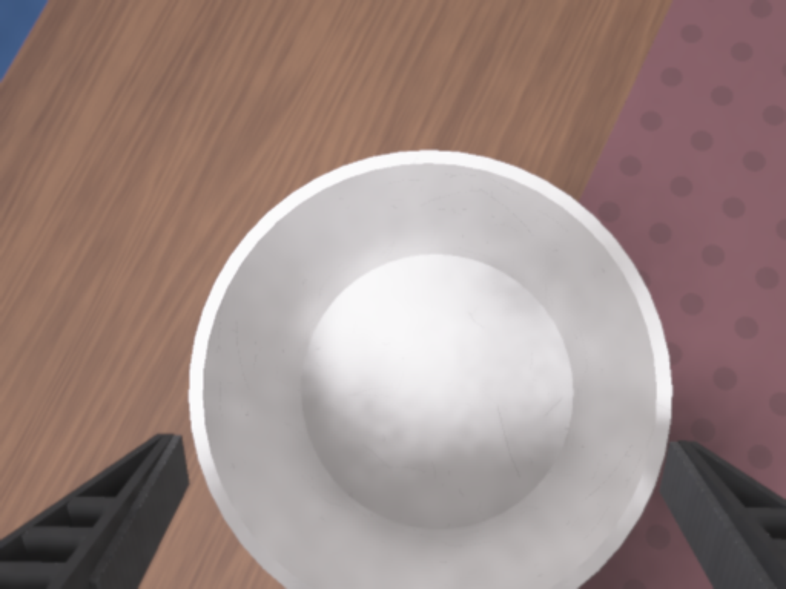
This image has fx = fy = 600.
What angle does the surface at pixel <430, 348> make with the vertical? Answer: 90 deg
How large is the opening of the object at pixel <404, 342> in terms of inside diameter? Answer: 11.6 centimetres
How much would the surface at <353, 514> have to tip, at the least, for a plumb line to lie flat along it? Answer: 2 deg
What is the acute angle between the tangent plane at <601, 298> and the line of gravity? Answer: 1 deg
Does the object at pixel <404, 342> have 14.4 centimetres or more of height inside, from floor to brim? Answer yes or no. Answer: no
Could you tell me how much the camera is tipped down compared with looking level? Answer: 78 deg
